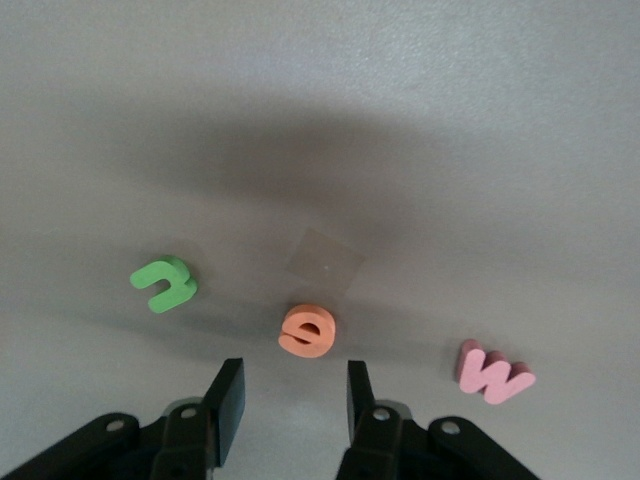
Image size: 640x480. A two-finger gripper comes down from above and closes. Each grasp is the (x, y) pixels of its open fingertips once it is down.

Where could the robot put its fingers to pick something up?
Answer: [[261, 318], [355, 337]]

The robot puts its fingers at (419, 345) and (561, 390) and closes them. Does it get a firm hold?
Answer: Yes

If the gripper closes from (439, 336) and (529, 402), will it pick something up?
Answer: Yes

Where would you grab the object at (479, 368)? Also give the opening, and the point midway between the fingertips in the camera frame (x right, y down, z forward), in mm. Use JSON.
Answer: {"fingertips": [[460, 405], [515, 336]], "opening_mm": 47, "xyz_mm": [81, 65, 190]}

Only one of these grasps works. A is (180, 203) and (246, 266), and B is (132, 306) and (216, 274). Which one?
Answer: B

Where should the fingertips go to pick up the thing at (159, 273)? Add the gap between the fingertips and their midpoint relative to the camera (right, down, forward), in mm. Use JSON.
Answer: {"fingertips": [[130, 299], [206, 261]], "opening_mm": 47, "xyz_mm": [-75, 19, 187]}

